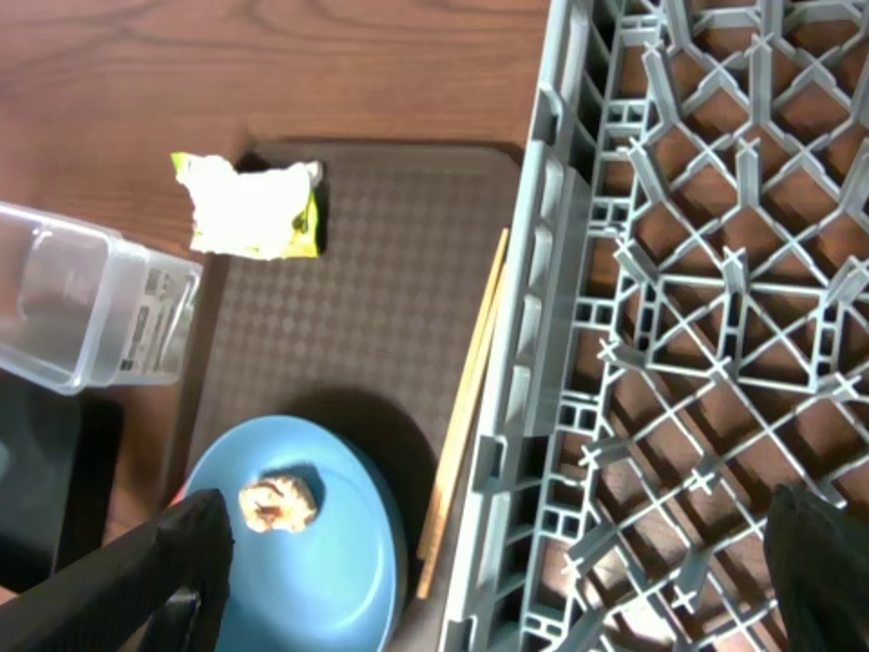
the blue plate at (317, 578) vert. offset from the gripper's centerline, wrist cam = Down by 290 mm
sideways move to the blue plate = Left by 143 mm
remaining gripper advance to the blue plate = 251 mm
